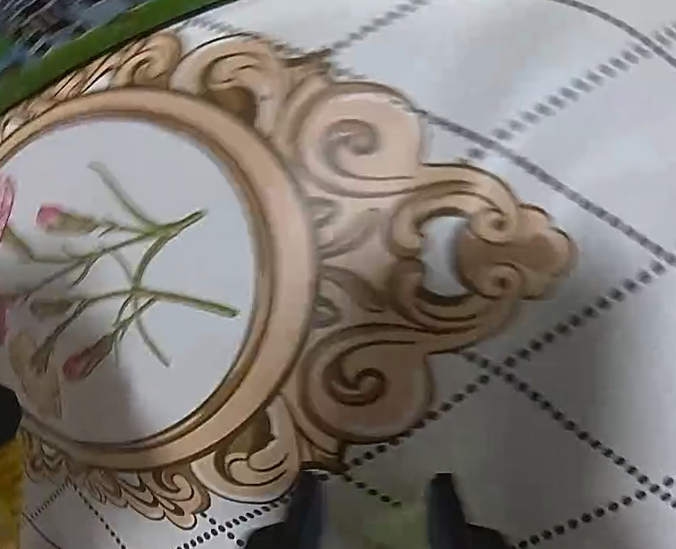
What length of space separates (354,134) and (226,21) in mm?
80

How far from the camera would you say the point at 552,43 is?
5.48 inches

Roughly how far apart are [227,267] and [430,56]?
0.101 metres

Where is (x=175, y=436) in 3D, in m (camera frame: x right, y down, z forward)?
(-0.066, 0.063, 0.185)

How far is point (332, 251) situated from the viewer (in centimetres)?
16.2

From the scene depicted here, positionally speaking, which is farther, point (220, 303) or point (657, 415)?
point (220, 303)

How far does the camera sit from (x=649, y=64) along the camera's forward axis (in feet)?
0.416

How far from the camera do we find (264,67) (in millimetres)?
175

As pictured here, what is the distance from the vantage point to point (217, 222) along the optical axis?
0.585 feet

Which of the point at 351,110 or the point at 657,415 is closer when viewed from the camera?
the point at 657,415

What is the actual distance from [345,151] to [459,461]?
108 millimetres

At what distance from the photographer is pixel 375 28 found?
15.9 cm

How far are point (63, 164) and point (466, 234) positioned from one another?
0.189 meters

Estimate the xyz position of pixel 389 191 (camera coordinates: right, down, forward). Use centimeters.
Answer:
(1.6, -2.7, 15.7)

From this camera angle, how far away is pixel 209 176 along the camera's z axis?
18.1cm

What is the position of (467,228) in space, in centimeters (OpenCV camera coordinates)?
(3.9, -1.5, 14.9)

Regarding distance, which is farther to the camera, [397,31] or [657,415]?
[397,31]

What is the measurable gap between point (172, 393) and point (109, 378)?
0.037 meters

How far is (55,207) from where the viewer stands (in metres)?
0.214

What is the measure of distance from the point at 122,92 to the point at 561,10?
0.182m

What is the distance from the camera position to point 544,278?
0.140 m
